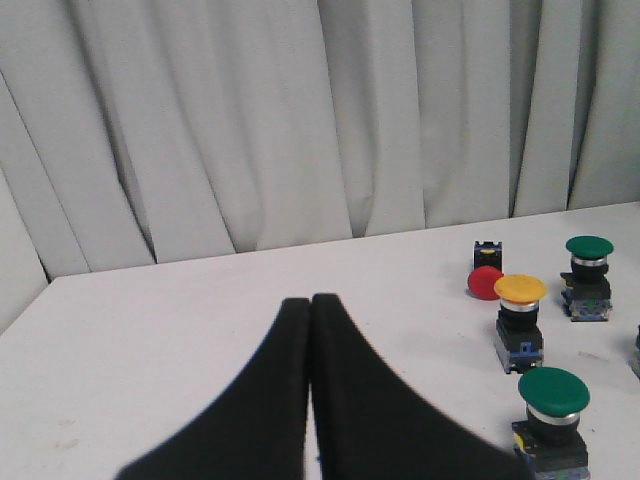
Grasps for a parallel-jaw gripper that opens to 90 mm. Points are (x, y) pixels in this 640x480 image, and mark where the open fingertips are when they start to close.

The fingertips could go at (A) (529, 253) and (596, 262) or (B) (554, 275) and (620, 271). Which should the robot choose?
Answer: B

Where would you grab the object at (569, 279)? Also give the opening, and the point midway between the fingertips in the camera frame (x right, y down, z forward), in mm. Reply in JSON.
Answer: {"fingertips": [[550, 269], [623, 278]], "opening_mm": 59, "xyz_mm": [246, 51, 457]}

